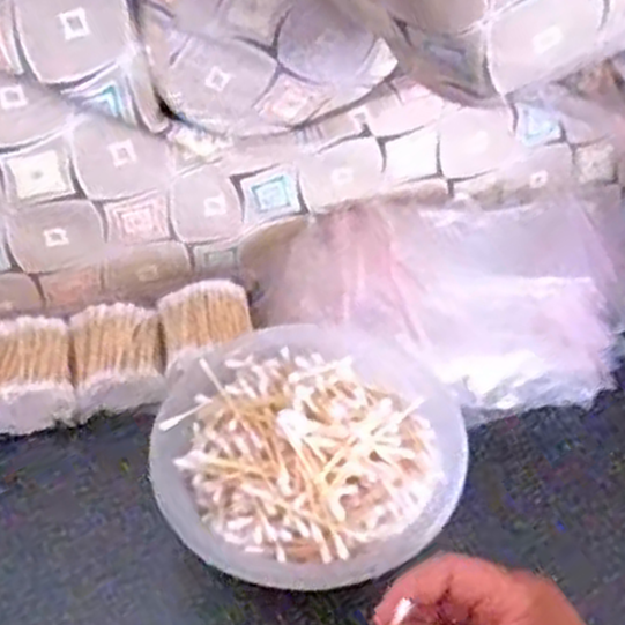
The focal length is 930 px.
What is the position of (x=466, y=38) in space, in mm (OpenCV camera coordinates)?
(72, -129, 435)

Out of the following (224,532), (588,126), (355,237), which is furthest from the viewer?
(588,126)

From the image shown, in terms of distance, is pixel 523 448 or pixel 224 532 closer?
pixel 224 532

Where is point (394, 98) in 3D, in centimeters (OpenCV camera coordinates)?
(5.4, -14.2, 61.3)

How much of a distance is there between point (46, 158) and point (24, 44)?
0.085 meters

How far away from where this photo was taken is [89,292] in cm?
64.2

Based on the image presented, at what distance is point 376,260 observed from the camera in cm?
61.3

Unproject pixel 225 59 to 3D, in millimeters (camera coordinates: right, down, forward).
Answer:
(-52, -152, 557)

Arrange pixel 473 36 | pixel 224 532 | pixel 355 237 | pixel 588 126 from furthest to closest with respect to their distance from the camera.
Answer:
pixel 588 126, pixel 355 237, pixel 224 532, pixel 473 36

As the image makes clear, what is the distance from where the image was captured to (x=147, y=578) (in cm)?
67.6

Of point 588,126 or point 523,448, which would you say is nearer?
point 523,448

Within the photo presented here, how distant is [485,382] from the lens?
23.65 inches

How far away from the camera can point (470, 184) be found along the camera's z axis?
0.693 meters

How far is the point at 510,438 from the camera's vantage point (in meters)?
0.593

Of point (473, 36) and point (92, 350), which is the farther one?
point (92, 350)

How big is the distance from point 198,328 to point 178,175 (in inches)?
3.95

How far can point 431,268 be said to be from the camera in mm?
625

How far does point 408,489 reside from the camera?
50.9 centimetres

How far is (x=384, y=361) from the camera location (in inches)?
21.66

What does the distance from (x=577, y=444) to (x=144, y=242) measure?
1.024ft

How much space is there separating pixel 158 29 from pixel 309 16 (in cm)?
9.0

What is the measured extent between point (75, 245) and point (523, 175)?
33.6 centimetres

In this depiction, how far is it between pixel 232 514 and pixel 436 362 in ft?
0.589
